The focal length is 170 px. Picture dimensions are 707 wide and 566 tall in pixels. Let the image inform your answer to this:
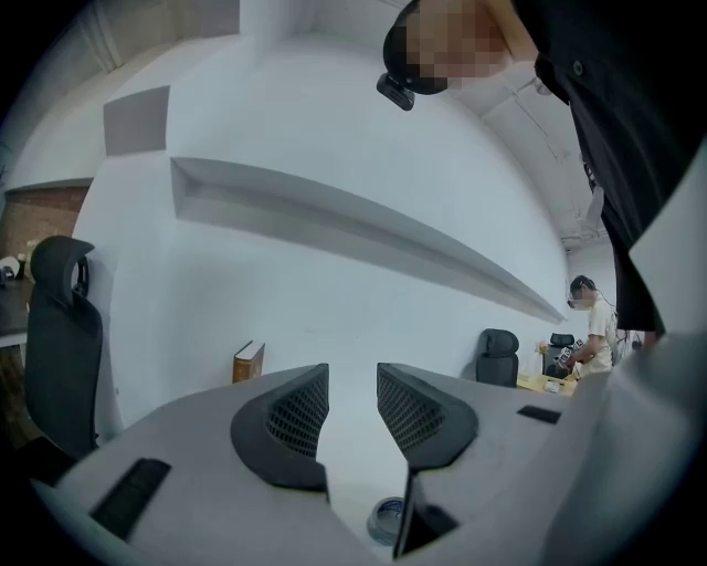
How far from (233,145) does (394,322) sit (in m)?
0.813

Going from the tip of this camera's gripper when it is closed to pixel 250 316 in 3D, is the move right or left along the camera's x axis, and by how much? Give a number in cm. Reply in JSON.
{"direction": "left", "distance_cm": 34.5}

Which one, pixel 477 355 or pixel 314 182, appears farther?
pixel 477 355

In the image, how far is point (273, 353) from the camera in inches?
19.56

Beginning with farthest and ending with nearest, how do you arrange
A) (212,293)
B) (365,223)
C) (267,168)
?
(365,223), (212,293), (267,168)

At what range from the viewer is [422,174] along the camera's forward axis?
1.772ft

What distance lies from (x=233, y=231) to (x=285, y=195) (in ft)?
0.696

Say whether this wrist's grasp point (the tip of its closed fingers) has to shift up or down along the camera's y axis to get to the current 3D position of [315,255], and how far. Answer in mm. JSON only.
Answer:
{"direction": "up", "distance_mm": 142}

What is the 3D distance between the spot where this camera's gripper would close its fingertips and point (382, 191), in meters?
0.499

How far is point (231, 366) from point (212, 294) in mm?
246

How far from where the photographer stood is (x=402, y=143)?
524mm

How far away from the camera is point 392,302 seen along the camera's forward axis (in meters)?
0.645

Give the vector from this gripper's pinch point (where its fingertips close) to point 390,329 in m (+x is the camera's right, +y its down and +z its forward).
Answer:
(0.132, 0.138, 0.527)

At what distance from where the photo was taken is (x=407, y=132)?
540 millimetres

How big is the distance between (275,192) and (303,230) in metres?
0.158

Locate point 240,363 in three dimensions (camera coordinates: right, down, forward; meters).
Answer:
(-0.275, 0.196, 0.330)

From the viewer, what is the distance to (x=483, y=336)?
33.00 inches

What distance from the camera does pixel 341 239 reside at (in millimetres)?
589

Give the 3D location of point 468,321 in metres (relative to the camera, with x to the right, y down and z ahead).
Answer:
(0.624, 0.217, 0.799)

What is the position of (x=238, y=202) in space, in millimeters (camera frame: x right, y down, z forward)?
(-403, -272, 474)

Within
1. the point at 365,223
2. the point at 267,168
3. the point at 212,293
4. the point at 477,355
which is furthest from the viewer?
the point at 477,355

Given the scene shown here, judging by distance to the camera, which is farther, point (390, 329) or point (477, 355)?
point (477, 355)

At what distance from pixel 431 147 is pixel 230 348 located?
1.110m

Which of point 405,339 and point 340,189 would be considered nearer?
point 340,189

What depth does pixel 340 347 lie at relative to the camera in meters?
0.571

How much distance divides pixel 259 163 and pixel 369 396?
0.886 meters

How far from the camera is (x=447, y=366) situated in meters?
0.743
